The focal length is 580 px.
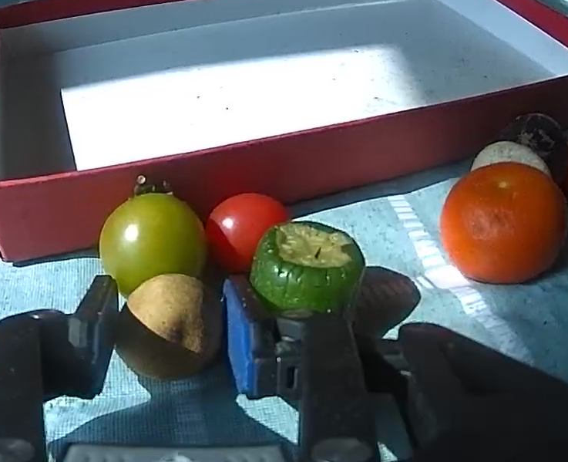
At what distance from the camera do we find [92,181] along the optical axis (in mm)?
172

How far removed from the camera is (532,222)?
17.1cm

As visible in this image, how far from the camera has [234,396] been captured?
0.147 m

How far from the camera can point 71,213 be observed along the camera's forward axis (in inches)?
6.93

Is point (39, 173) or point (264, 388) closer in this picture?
point (264, 388)

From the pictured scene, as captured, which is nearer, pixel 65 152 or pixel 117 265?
pixel 117 265

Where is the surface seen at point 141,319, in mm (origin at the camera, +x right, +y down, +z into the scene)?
(-33, 22, 134)

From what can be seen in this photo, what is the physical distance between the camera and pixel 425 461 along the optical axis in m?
0.064

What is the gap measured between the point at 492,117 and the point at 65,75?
0.220m

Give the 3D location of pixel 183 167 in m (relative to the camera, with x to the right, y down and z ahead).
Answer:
(-0.032, -0.020, 0.183)

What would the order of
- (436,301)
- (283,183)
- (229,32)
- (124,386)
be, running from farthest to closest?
(229,32), (283,183), (436,301), (124,386)

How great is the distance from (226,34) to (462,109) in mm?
172

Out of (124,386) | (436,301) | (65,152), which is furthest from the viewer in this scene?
(65,152)

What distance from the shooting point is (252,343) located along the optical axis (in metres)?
0.110

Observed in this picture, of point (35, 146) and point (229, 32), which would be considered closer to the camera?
point (35, 146)

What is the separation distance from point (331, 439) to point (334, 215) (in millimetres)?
145

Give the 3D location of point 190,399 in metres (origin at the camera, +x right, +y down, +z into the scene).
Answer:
(-0.023, 0.045, 0.145)

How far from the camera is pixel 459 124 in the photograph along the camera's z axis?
22.3cm

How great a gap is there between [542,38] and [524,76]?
0.037 m

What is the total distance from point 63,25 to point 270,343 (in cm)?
27.7

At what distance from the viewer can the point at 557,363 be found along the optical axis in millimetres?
153

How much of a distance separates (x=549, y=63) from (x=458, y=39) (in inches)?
2.48

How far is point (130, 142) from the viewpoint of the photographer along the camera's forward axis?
0.791ft
